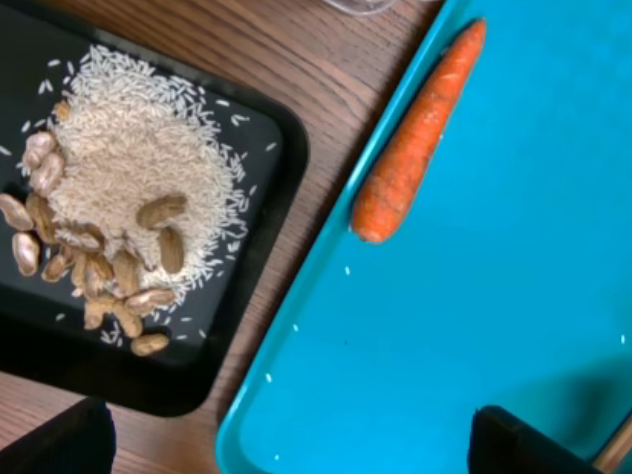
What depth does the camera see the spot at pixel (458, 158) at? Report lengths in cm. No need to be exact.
29 cm
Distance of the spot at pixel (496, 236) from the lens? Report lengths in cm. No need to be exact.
31 cm
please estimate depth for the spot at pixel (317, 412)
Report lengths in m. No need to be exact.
0.33 m
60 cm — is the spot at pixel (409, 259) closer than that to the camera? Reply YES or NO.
YES
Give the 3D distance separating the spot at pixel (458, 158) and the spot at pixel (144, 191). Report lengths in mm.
179 mm
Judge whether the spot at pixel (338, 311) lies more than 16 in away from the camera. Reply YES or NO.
NO
